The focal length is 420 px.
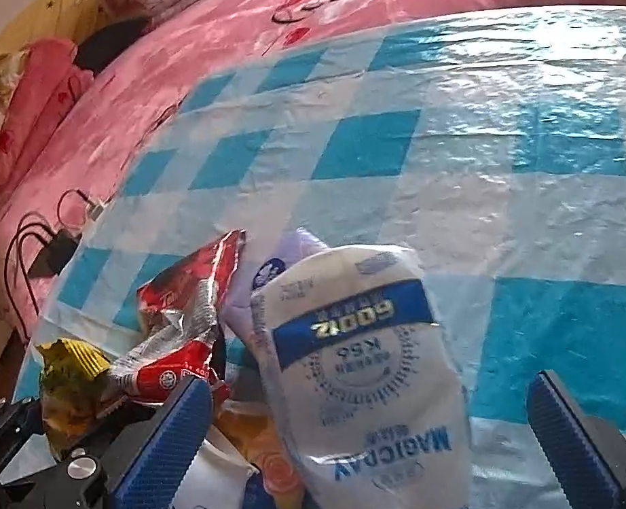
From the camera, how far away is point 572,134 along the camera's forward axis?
0.564 ft

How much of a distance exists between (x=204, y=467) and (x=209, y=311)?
71 millimetres

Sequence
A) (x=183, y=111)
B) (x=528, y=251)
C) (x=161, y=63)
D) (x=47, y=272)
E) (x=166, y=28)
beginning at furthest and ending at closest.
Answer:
1. (x=166, y=28)
2. (x=161, y=63)
3. (x=47, y=272)
4. (x=183, y=111)
5. (x=528, y=251)

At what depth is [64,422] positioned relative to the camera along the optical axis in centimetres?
16.9

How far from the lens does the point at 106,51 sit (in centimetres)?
157.4

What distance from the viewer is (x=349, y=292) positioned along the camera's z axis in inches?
4.86

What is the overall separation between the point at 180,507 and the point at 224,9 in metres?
1.333

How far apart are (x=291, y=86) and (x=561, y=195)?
0.793 ft

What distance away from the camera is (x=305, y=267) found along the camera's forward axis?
0.427 ft

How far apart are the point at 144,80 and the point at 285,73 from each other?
0.874 meters

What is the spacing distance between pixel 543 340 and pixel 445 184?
0.092 meters

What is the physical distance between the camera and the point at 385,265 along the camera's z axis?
12.6cm

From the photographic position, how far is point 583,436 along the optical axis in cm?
7.0

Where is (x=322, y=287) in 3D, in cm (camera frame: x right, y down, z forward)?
(0.3, 1.0, 12.6)

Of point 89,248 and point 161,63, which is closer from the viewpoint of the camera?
point 89,248

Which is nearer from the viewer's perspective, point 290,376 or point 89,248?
point 290,376

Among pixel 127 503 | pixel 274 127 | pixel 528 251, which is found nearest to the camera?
pixel 127 503

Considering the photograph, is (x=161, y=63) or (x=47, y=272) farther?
(x=161, y=63)

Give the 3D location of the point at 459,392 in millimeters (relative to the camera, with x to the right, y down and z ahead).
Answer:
(41, 40, 111)

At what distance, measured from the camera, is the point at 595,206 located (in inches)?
5.74

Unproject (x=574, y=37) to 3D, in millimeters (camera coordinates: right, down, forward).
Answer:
(170, -151, 214)

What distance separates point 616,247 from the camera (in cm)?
13.2

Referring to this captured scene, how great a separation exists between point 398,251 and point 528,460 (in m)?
0.081
